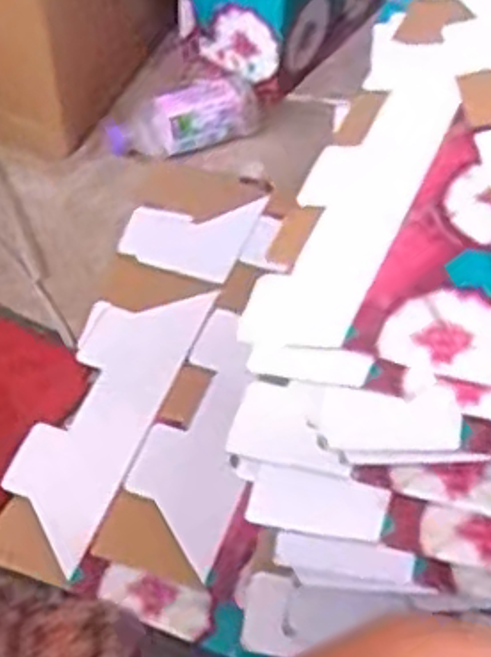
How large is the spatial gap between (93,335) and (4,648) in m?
0.641

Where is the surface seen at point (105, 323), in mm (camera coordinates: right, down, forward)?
(-132, -5, 930)

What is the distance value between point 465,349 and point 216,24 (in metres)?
0.600

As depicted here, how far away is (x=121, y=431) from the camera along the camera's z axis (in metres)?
0.848

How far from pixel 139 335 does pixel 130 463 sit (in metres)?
0.142

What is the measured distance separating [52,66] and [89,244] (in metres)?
0.216

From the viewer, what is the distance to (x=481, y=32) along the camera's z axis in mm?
824

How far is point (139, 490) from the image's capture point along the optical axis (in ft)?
2.642

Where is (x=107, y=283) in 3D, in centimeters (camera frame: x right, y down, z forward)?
(-13.7, -4.4, 98.1)

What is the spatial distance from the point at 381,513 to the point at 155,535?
8.64 inches

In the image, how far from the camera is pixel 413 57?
33.40 inches

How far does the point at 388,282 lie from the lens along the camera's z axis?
700mm

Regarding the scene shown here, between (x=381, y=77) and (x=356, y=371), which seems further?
(x=381, y=77)

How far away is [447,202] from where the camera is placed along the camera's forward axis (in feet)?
2.404

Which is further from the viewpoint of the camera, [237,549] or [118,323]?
[118,323]

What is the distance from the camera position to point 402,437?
65.1 centimetres

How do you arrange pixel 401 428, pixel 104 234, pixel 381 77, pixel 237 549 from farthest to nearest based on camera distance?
pixel 104 234, pixel 381 77, pixel 237 549, pixel 401 428

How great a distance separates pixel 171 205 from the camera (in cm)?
102.9

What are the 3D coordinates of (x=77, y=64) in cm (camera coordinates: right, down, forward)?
(-18.5, -28.9, 108.8)

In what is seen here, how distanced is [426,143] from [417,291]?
0.147 metres

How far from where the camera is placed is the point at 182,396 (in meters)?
0.862

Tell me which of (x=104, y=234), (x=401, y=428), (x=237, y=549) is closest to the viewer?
(x=401, y=428)

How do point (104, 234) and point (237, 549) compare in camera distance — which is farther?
point (104, 234)
